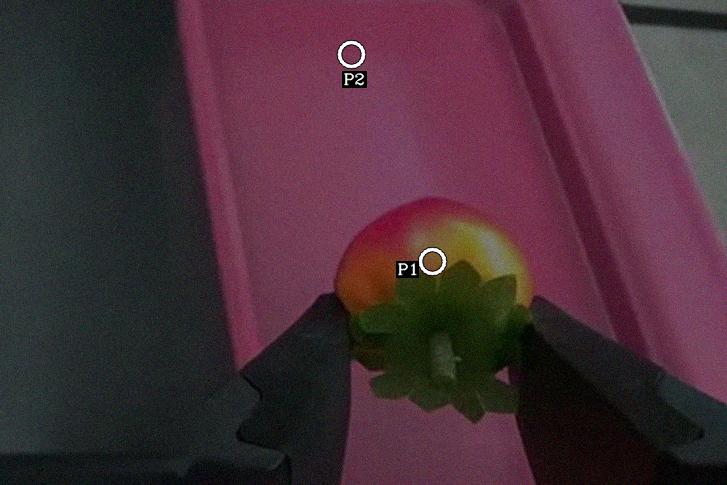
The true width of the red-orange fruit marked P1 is 31 millimetres.
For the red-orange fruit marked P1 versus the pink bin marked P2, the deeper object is the pink bin.
